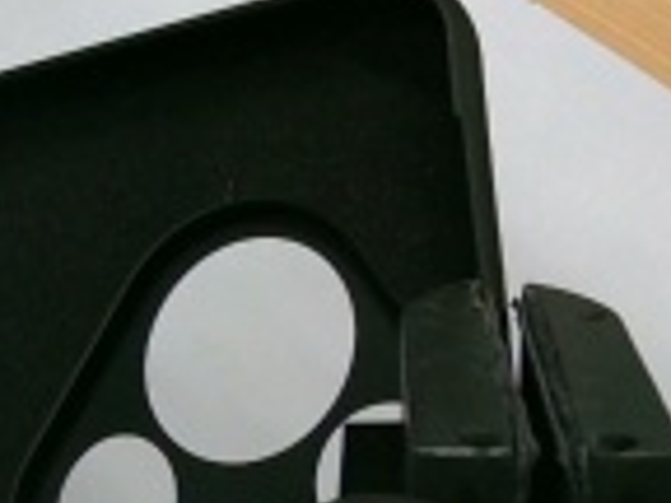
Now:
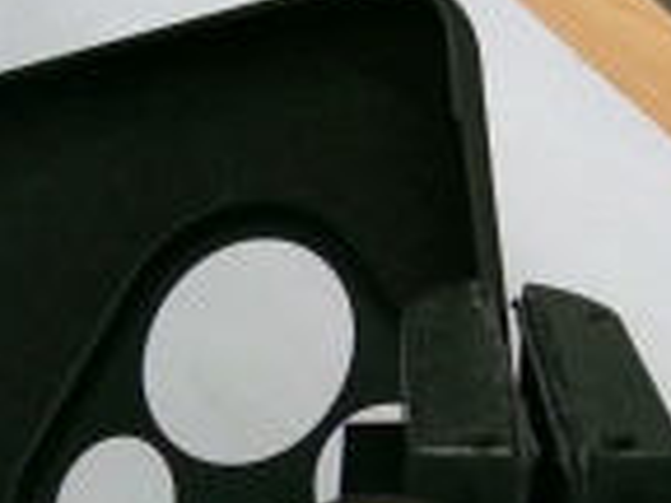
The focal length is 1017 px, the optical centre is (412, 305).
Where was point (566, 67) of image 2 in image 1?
[515, 10]
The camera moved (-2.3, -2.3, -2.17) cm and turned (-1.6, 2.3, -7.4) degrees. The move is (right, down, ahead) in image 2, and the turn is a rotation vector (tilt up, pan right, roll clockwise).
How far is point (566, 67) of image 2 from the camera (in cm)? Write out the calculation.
Match in image 1: (515, 10)
Lens distortion: small
With the camera's turn undone = (515, 10) rotated by (1.6, -2.3, 7.4) degrees = (514, -7)
Parallax in y = -7 − 67 = -74 px
Pixels from centre = -7 − 305 = -312 px
Depth = (focal length × move down − pixels from centre × move ahead) ÷ parallax = (1017 × (-2.3) − (-312) × (-2.17)) ÷ (-74) = (-2339.1 − 677.04) ÷ (-74) = -3016.14 ÷ (-74) = 40.8 cm
